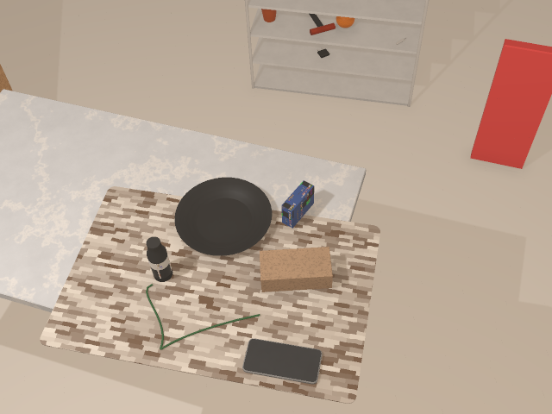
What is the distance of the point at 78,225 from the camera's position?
5.272 feet

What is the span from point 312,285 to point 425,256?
1217 millimetres

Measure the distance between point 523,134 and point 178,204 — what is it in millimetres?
1638

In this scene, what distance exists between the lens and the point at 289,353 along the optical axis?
54.37 inches

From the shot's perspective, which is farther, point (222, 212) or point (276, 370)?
point (222, 212)

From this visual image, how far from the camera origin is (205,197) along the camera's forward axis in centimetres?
163.1

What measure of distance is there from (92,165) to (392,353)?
1.237 metres

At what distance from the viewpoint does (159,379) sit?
231.5 centimetres

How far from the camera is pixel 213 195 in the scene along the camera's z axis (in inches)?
64.37

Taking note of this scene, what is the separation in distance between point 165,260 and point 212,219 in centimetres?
19.2

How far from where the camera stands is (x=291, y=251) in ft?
4.849

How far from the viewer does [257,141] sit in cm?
296.4

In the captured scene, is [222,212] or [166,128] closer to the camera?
[222,212]

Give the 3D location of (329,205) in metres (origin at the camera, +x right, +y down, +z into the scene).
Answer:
(0.127, -0.003, 1.618)

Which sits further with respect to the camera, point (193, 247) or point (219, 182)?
point (219, 182)

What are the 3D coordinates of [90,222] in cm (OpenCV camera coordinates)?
(-44.1, 3.8, 161.0)

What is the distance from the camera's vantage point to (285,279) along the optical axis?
4.726 feet
